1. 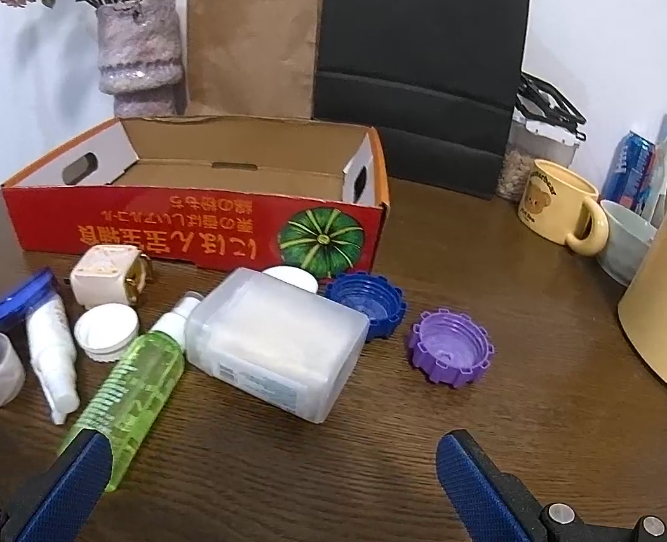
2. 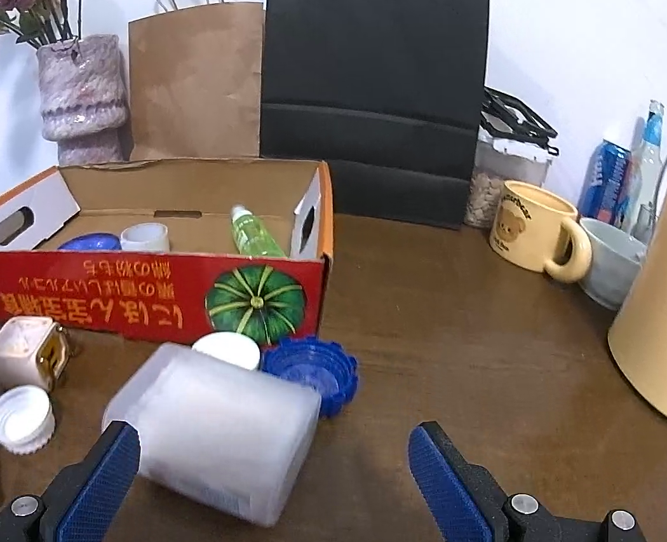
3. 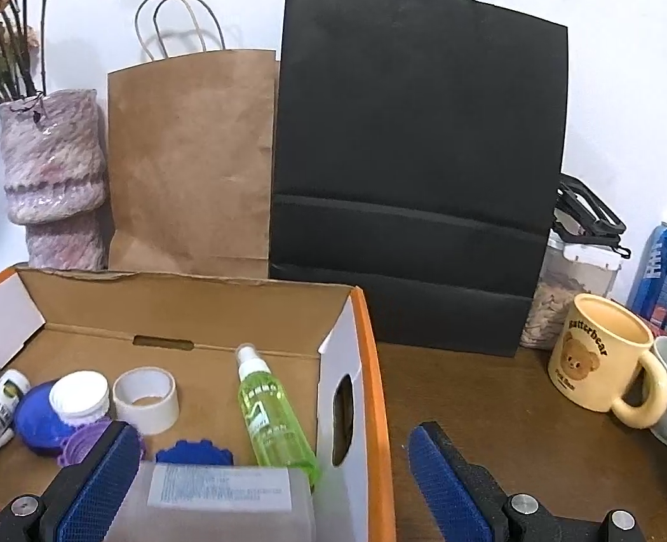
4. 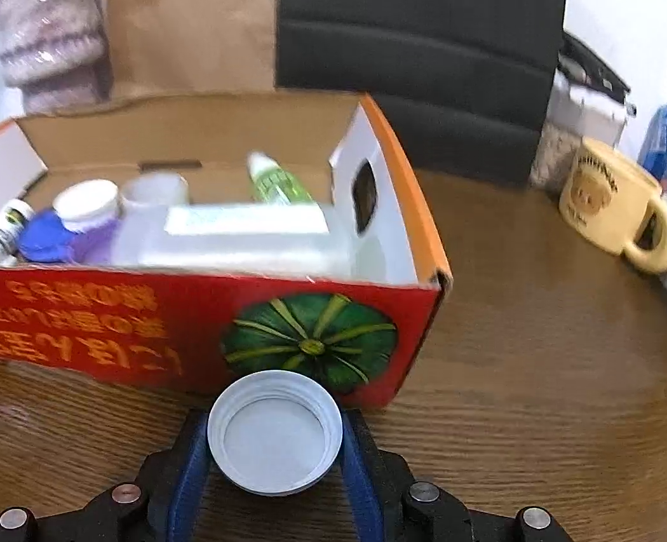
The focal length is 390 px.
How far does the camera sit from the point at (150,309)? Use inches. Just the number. 4.4
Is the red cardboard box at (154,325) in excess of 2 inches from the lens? yes
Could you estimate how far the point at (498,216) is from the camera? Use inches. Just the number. 12.0
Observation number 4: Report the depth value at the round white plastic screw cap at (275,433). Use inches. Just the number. 4.4
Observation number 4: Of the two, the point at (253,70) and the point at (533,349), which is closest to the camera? point at (533,349)
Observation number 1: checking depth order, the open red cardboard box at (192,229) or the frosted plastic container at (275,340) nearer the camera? frosted plastic container
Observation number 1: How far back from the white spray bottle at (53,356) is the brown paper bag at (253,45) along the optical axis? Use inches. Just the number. 11.8
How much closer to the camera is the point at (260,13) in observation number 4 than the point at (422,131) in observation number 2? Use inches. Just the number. 4.1
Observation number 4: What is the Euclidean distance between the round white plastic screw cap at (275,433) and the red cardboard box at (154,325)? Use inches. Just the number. 2.1
